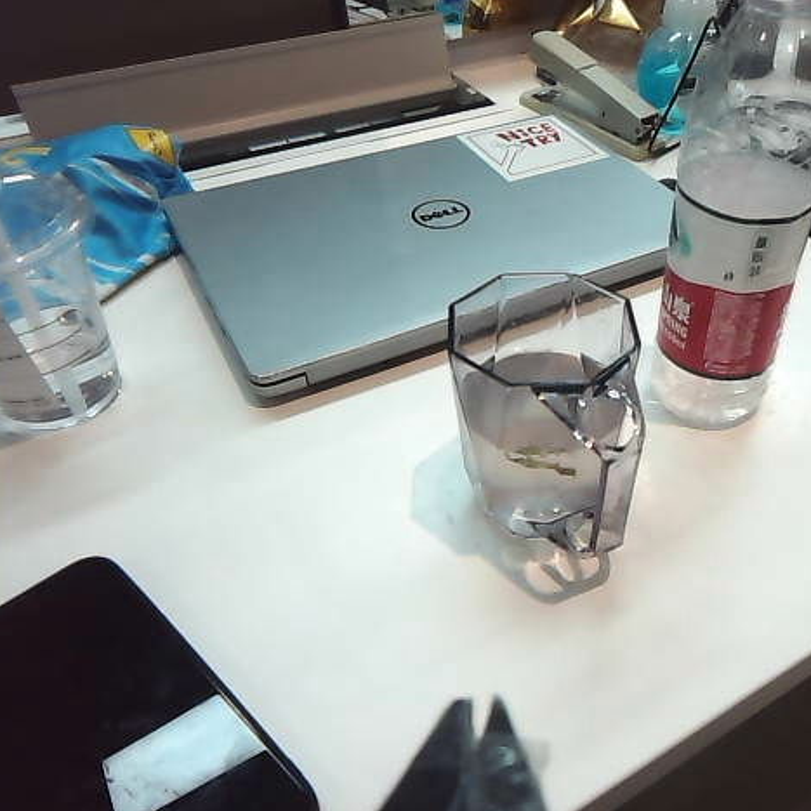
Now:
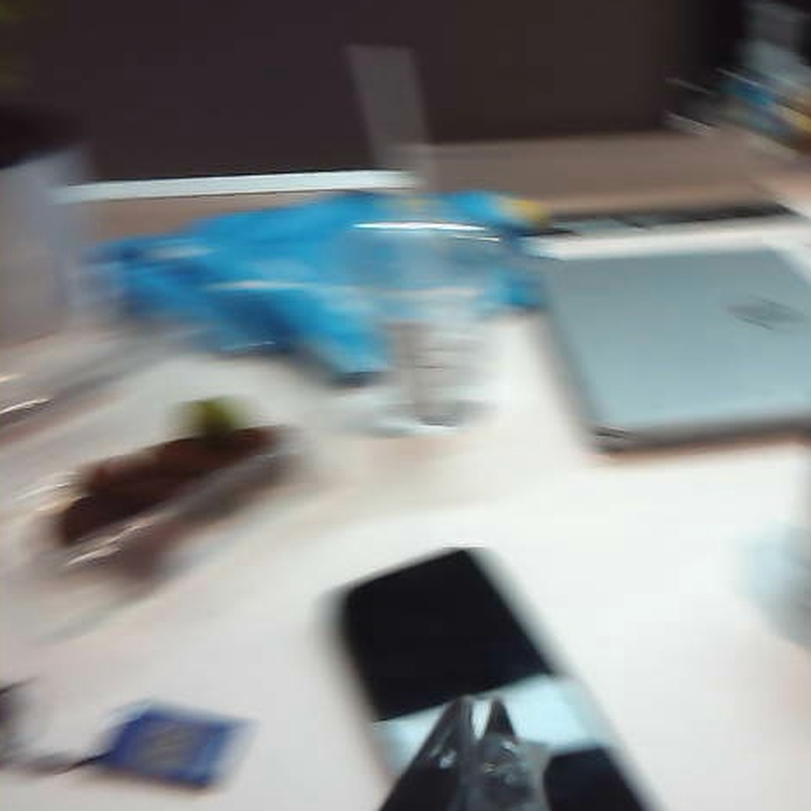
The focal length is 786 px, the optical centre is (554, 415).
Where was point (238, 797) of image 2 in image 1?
out of view
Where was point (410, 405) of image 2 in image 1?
[22, 402]
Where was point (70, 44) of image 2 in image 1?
out of view
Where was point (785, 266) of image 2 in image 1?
[458, 159]
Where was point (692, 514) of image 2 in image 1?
[364, 447]
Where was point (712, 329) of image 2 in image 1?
[379, 242]
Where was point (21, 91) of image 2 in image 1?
out of view
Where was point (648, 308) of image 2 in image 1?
[309, 232]
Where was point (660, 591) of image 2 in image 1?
[329, 538]
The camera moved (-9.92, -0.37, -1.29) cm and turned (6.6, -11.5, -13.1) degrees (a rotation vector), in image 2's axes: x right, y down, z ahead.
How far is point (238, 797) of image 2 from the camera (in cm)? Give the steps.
Match in image 1: out of view, so can't triangulate
Depth ~ 30.1 cm
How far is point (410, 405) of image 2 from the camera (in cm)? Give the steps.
Match in image 1: (22, 402)
Lens distortion: small
Without the rotation = (22, 402) rotated by (-6.6, 11.5, 13.1) degrees = (232, 398)
Parallax in x = 232 - 410 = -178 px
Pixels from centre = 232 - 554 = -322 px
Depth = (focal length * move right - pixels from centre * move ahead) / parallax = (786 * (-9.92) - (-322) * (-1.29)) / (-178) = (-7797.12 - 415.38) / (-178) = -8212.5 / (-178) = 46.1 cm
